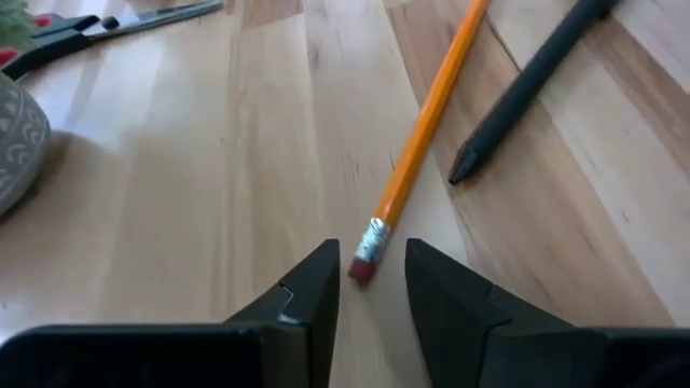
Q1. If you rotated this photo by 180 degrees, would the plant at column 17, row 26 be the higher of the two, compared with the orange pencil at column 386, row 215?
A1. no

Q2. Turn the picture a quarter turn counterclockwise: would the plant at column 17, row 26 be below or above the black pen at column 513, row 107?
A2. below

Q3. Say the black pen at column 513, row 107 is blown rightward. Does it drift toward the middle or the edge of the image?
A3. the edge

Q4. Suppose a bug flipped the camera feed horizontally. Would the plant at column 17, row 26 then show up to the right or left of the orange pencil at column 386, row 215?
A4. right

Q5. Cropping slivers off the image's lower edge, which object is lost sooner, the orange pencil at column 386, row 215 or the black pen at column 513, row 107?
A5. the orange pencil

